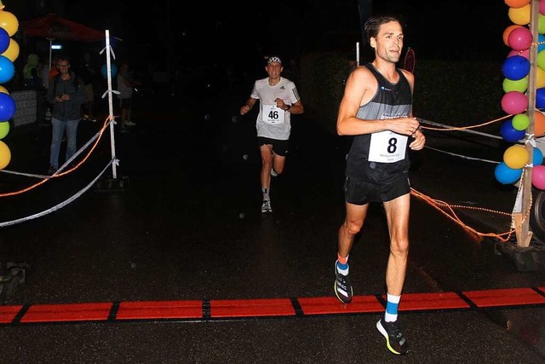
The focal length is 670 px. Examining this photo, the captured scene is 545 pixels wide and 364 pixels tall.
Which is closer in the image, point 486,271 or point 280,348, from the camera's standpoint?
point 280,348

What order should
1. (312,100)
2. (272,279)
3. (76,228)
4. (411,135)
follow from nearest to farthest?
(411,135) < (272,279) < (76,228) < (312,100)

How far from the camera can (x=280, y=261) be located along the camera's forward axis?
6.67 meters

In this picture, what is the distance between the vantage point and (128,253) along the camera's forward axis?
6.86 m

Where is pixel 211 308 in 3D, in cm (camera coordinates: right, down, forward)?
(-48, 100, 529)

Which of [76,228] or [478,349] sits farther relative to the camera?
[76,228]

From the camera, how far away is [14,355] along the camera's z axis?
4383 millimetres

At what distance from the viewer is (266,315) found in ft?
16.8

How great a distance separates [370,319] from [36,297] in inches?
108

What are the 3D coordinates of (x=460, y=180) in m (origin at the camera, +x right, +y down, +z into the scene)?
(3.15, -0.03, 11.15)

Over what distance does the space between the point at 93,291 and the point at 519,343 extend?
3.41 metres

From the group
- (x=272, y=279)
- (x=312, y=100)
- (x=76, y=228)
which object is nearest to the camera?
(x=272, y=279)

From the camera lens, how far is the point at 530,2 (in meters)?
6.29

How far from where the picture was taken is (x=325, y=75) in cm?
2112

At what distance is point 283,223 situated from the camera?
8.29 metres

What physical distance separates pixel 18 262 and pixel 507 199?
661 centimetres

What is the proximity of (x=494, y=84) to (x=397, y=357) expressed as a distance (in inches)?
576

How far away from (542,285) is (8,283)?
457 centimetres

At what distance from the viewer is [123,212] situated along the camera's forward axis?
8.79m

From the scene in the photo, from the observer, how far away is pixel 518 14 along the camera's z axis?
6363mm

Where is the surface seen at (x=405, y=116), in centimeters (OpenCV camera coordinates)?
(96, -47, 477)

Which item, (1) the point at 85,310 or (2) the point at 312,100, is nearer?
(1) the point at 85,310

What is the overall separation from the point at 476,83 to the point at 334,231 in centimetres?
1128
